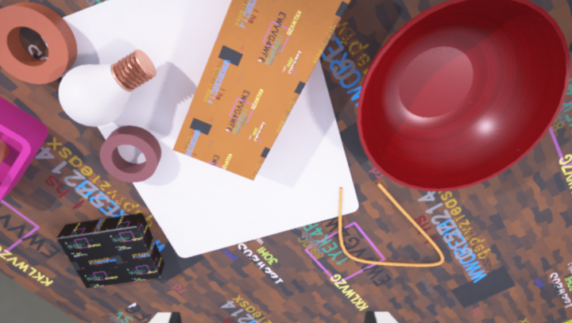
1. More than 20 inches between the camera and the bulb near column 103, row 88?
No
2. Work out how far the box near column 260, row 69 is from the camera's viewpoint.
Roughly 12.3 inches from the viewpoint.
3. camera to the bowl near column 463, row 91 distance pls
Approximately 14.7 inches.
4. How much greater is the camera distance to pixel column 85, row 257 than to pixel column 128, row 131?
2.4 inches more distance.
